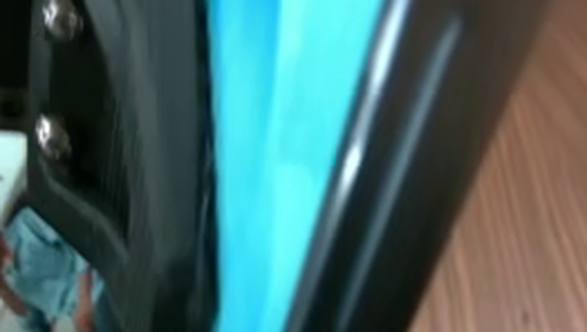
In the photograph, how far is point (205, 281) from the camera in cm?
8.0

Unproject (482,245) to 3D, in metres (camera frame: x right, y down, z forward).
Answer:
(0.108, 0.047, 0.440)

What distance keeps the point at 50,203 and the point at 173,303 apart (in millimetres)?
46

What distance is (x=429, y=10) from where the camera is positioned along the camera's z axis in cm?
5.0

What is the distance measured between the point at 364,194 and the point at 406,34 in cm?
1.2

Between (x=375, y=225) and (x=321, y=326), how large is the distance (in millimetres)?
10

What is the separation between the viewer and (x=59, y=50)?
10.7cm

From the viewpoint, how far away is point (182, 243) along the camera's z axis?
0.262 ft

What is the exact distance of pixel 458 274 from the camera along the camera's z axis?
448 millimetres

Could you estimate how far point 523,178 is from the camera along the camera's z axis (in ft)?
1.426

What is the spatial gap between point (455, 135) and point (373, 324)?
0.055 ft

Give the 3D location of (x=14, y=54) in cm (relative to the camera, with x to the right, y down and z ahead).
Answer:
(-5.3, -2.1, 13.2)

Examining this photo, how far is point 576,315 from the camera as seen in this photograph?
0.356 metres

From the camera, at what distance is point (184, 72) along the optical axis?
8.6 centimetres

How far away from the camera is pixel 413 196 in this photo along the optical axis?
5.6 cm

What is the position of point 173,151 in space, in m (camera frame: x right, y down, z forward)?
(-0.014, -0.002, 0.082)
